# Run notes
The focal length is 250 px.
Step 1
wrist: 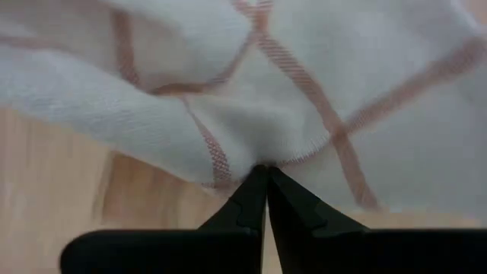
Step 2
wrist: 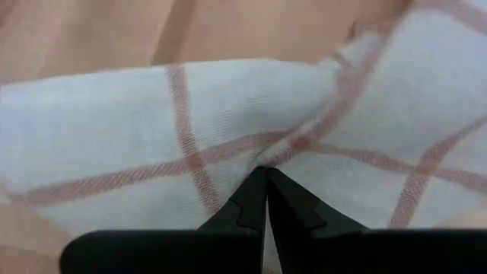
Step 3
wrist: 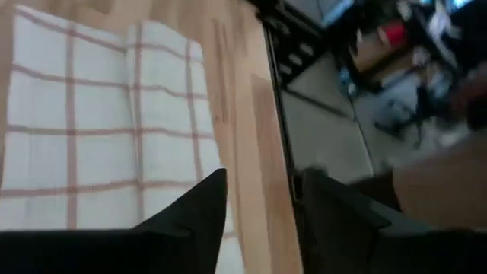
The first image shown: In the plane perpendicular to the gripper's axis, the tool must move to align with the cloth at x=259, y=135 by 0 cm to the left and 2 cm up.
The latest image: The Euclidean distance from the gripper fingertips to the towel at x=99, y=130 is 21 cm.
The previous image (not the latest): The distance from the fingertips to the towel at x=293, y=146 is 2 cm.
